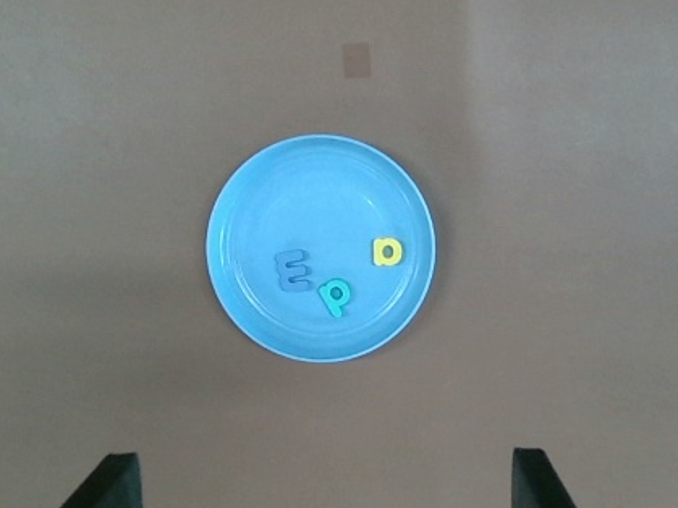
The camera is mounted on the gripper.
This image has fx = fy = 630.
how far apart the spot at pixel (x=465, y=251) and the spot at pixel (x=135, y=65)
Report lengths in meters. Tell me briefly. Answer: ~0.336 meters
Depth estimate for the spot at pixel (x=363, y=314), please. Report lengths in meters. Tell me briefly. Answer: Its depth is about 0.562 meters.
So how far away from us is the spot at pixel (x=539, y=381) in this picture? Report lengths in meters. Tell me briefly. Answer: Depth: 0.568 meters.
